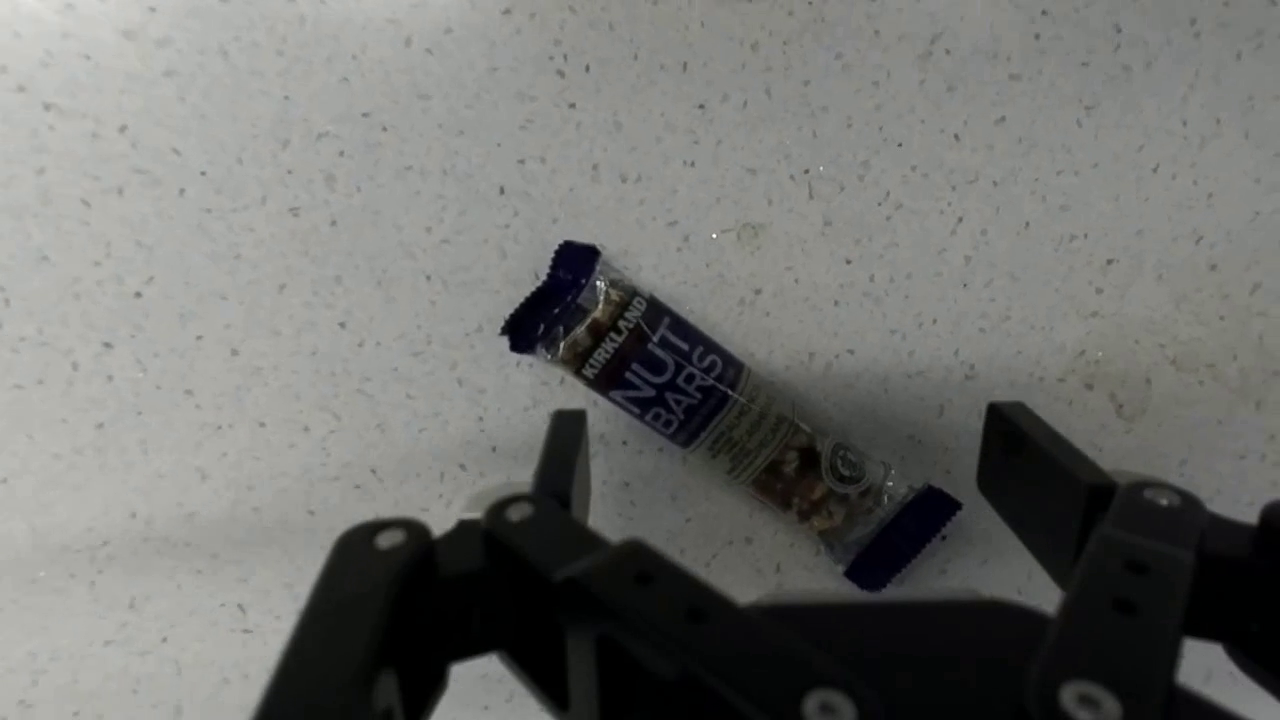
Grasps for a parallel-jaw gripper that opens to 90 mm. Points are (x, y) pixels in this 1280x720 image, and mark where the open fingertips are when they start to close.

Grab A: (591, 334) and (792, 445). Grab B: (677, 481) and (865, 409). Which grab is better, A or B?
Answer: B

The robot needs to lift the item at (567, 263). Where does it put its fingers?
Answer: [[683, 481], [783, 349]]

